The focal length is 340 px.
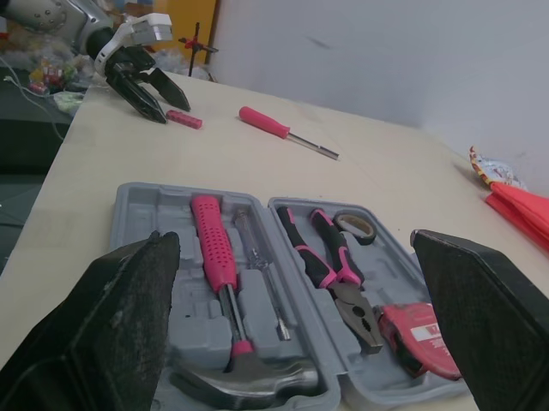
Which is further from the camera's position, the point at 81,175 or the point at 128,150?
the point at 128,150

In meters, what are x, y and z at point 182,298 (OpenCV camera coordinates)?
(-0.058, 0.057, 0.207)

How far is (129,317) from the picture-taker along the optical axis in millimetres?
63

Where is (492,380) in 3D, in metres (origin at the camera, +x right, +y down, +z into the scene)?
(0.043, 0.034, 0.065)

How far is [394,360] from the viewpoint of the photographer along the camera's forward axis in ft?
0.702

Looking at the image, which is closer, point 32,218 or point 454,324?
point 454,324

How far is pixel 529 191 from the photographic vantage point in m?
0.654

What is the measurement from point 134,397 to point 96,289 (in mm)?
23

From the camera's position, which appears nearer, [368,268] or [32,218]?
[32,218]

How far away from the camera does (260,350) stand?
7.42 inches

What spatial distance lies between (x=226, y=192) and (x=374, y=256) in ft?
0.486

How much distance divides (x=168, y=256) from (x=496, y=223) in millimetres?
550

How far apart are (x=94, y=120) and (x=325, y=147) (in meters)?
0.325

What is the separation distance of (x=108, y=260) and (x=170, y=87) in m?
0.469

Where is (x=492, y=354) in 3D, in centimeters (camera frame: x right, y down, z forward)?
(4.3, 2.9, 6.5)

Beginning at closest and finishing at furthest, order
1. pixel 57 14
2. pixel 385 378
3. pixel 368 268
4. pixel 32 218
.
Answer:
pixel 385 378
pixel 32 218
pixel 368 268
pixel 57 14

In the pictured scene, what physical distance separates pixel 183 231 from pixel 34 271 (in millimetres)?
93

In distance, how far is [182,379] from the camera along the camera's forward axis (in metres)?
0.165

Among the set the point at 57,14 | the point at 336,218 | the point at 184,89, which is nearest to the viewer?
the point at 336,218

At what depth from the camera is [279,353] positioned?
19.1cm

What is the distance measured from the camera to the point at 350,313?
0.753 feet

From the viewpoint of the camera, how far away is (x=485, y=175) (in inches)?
24.47

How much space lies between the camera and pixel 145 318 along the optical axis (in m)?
0.071
